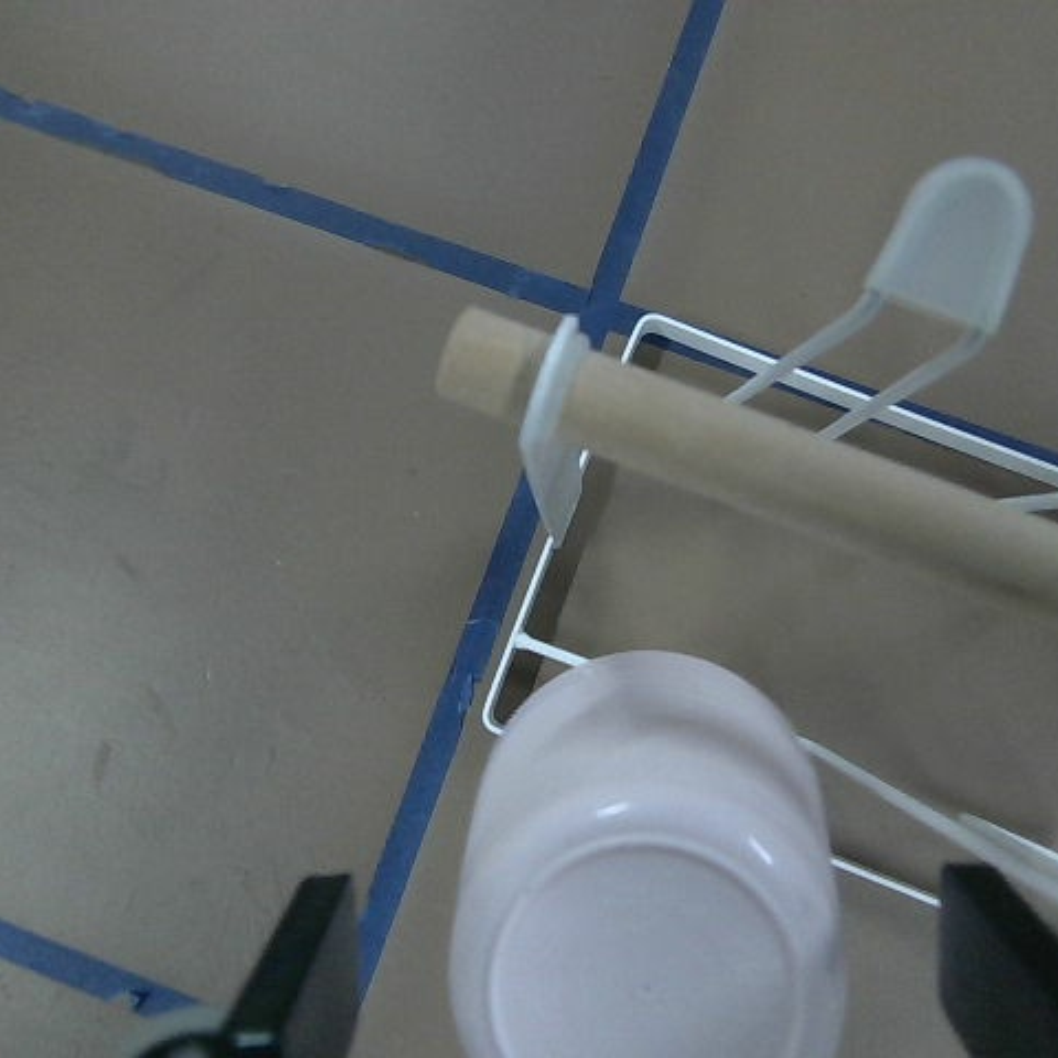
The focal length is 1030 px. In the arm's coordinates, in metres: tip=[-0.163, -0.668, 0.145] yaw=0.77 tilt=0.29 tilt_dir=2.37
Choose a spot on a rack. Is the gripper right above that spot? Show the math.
Rack: at (948, 243)
Where the gripper would land: (641, 898)
Error right in the image ≈ 0.048 m
Error up in the image ≈ 0.097 m
Image right, in the arm's axes = (cos(yaw), sin(yaw)) = (cos(0.77), sin(0.77)) = (0.718, 0.696)
Image up, in the arm's axes = (-sin(yaw), cos(yaw)) = (-0.696, 0.718)
Move = error right * image right + error up * image up = 0.048 * (0.718, 0.696) + 0.097 * (-0.696, 0.718) = (-0.033, 0.103) m
Goal = tip + move = (-0.163, -0.668) + (-0.033, 0.103) = (-0.196, -0.565) m
Distance to move = sqrt((-0.033)^2 + 0.103^2) = 0.108 m
Lined up (within 0.02 m)? 0.108 >= 0.02, so no
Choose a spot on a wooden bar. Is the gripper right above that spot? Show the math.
Wooden bar: at (849, 494)
Where the gripper would land: (641, 898)
Error right in the image ≈ 0.027 m
Error up in the image ≈ 0.056 m
Image right, in the arm's axes = (cos(yaw), sin(yaw)) = (cos(0.77), sin(0.77)) = (0.718, 0.696)
Image up, in the arm's axes = (-sin(yaw), cos(yaw)) = (-0.696, 0.718)
Move = error right * image right + error up * image up = 0.027 * (0.718, 0.696) + 0.056 * (-0.696, 0.718) = (-0.020, 0.059) m
Goal = tip + move = (-0.163, -0.668) + (-0.020, 0.059) = (-0.183, -0.609) m
Distance to move = sqrt((-0.020)^2 + 0.059^2) = 0.062 m
Lined up (within 0.02 m)? 0.062 >= 0.02, so no
